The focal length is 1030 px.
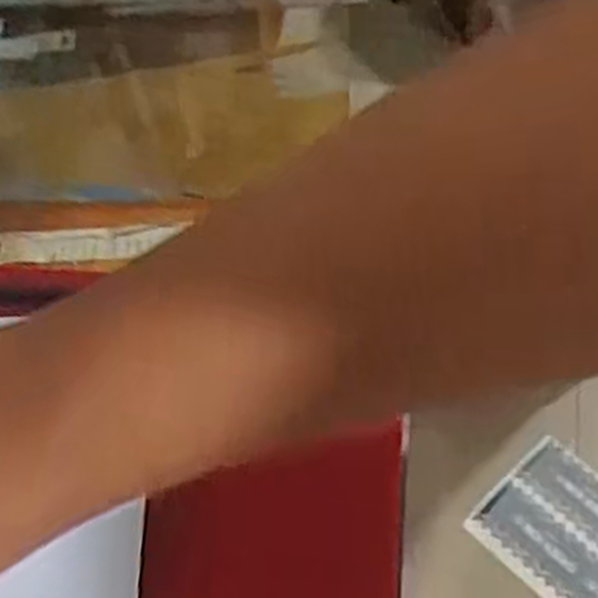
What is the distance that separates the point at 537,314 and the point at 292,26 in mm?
409

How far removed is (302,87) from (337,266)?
36.4 cm

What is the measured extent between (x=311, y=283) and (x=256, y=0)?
16.30 inches

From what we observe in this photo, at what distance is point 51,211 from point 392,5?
4.002 feet

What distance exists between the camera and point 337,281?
0.237 meters

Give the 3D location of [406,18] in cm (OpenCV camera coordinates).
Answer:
(17.4, -45.2, 163.9)

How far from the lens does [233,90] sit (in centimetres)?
57.5

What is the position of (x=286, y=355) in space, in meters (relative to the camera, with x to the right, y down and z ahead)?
(-0.003, 0.013, 0.237)

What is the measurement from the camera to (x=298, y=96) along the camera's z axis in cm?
58.5

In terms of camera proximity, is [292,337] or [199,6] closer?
[292,337]

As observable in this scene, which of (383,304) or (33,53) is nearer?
(383,304)

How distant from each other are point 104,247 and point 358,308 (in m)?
0.283

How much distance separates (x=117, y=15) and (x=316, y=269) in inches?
16.86

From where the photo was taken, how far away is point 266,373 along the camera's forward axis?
0.781ft

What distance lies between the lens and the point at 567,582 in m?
1.149

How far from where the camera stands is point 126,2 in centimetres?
61.5

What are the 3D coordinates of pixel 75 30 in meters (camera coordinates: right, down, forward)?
(-0.135, -0.163, 0.610)

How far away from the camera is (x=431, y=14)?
5.508 feet

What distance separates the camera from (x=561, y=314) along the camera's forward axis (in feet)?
0.814

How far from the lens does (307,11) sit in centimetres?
61.5

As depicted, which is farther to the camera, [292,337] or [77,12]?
[77,12]
